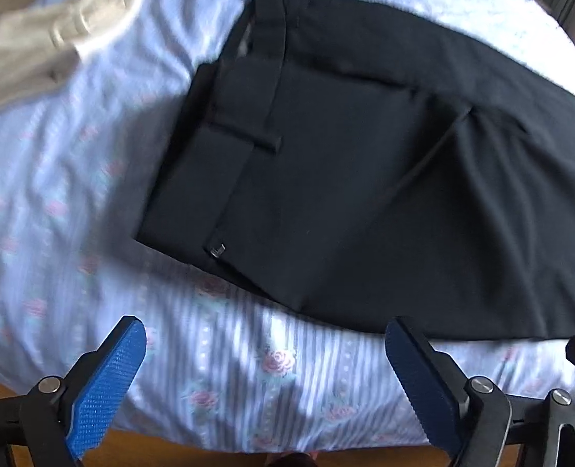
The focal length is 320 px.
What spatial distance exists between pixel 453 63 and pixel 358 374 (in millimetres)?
343

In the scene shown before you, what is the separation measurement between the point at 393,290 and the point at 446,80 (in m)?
0.238

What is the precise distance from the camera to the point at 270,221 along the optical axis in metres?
0.183

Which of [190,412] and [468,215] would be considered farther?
[468,215]

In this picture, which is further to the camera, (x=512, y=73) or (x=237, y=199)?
(x=512, y=73)

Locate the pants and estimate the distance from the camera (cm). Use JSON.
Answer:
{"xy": [373, 169], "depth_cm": 21.4}

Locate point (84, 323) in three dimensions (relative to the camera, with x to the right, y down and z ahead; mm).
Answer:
(-140, 64, 182)

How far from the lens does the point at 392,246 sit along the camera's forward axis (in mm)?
208

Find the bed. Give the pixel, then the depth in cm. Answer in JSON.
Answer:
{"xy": [25, 211], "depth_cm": 20.5}

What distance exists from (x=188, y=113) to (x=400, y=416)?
10.12 inches

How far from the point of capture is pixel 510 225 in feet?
0.733

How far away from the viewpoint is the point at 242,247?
17.2cm

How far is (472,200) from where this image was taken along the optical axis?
22.1cm

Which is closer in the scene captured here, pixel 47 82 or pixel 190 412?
pixel 190 412

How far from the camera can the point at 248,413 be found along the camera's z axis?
0.188 meters

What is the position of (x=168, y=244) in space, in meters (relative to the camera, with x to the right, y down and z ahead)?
(-0.064, 0.006, 0.164)

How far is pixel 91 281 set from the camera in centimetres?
19.0

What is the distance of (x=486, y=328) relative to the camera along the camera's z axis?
19.1 cm

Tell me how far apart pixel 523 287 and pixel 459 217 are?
0.085 meters

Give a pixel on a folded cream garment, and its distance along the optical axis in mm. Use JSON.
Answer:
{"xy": [45, 45], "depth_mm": 230}
